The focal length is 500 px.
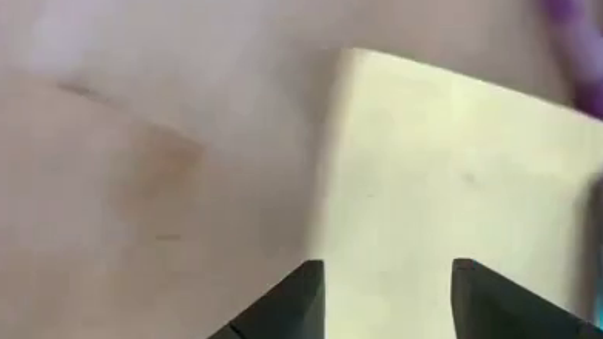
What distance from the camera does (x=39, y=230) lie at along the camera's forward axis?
0.365 ft

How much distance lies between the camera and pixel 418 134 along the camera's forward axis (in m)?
0.122

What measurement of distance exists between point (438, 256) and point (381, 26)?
60 mm

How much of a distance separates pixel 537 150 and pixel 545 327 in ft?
0.238

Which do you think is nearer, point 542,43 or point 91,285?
point 91,285

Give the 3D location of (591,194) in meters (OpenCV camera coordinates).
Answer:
(0.083, 0.007, 0.135)

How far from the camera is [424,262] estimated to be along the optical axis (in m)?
0.124

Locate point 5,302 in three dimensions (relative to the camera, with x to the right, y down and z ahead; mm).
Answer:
(-62, 28, 109)

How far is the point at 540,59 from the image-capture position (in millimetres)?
138

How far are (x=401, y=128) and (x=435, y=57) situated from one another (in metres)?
0.025

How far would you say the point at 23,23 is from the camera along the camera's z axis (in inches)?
4.42

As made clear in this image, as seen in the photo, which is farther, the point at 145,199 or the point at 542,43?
the point at 542,43

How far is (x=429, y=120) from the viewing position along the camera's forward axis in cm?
12.2

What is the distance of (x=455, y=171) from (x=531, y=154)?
0.077 ft

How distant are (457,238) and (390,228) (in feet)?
0.063

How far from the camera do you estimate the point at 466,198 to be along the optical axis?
0.125 meters

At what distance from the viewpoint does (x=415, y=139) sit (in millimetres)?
122

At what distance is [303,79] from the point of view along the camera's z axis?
0.405ft

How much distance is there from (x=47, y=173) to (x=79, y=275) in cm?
2.3

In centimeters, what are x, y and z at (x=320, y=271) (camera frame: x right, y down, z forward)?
(0.4, 2.0, 9.6)
